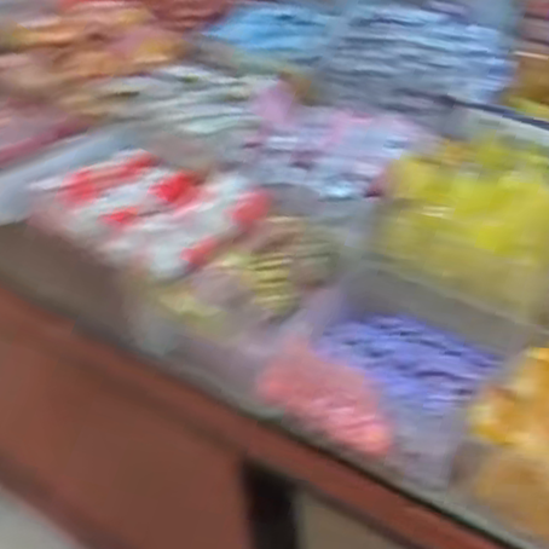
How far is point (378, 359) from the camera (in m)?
1.141
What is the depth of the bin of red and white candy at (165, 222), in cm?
134.9
